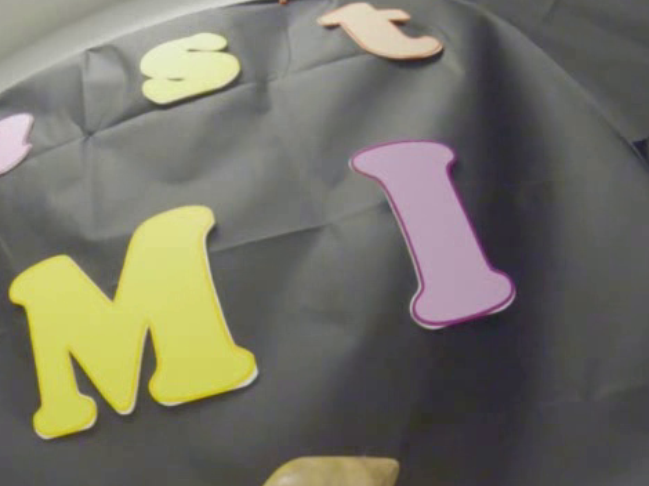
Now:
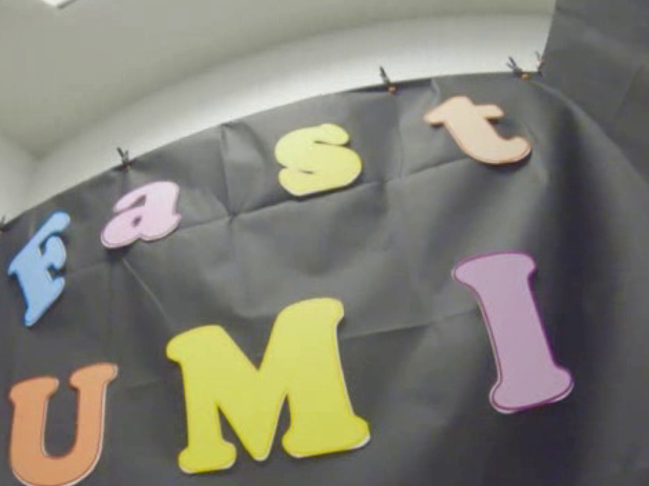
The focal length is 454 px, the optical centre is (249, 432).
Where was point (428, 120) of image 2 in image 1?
[321, 23]
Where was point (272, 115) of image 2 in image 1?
[143, 34]
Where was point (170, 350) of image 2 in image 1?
[13, 291]
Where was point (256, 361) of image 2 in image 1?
[109, 290]
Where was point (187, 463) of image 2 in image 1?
[43, 426]
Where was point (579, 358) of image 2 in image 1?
[517, 265]
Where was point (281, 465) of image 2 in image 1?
[152, 418]
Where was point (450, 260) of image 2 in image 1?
[348, 152]
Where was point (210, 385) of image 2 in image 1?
[59, 328]
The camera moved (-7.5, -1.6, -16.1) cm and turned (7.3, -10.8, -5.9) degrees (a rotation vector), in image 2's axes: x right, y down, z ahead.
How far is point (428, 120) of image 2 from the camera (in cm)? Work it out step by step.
In image 1: (321, 23)
Lens distortion: too large to triangulate
Estimated depth ~ 78.6 cm
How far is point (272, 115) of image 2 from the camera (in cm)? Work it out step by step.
In image 1: (143, 34)
Lens distortion: too large to triangulate
Estimated depth ~ 96.4 cm
